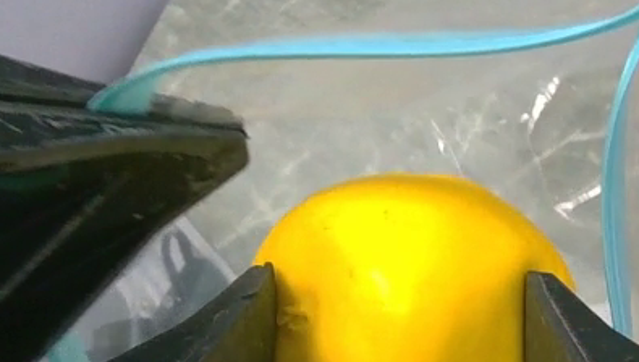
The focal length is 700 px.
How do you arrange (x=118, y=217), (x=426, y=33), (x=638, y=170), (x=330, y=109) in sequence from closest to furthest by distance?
(x=118, y=217) < (x=638, y=170) < (x=426, y=33) < (x=330, y=109)

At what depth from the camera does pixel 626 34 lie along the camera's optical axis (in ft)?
1.194

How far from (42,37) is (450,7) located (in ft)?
1.064

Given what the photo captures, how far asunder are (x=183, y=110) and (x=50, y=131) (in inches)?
1.40

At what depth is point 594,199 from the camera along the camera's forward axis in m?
0.367

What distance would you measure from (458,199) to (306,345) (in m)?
0.044

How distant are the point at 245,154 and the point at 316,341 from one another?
59 millimetres

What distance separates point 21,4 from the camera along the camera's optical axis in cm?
55.0

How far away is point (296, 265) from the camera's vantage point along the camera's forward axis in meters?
0.146

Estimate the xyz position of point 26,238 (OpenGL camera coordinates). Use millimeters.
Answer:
(-56, -11, -148)

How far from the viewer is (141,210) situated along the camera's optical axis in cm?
16.6

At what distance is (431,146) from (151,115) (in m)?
0.293

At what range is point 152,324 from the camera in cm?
54.1

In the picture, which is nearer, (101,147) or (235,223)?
(101,147)

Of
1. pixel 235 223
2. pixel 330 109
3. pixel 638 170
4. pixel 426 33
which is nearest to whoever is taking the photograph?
pixel 638 170

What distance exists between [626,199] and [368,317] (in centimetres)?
26.9

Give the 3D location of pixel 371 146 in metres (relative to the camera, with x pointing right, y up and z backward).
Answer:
(0.035, 0.023, -0.459)

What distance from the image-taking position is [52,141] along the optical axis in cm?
13.3

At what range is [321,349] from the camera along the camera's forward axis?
0.451 ft

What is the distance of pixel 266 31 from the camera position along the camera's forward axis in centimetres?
52.4

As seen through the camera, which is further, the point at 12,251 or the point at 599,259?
the point at 599,259

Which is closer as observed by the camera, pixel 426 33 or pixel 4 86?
pixel 4 86

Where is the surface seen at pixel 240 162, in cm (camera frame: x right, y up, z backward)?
(-1.9, 0.5, -18.0)
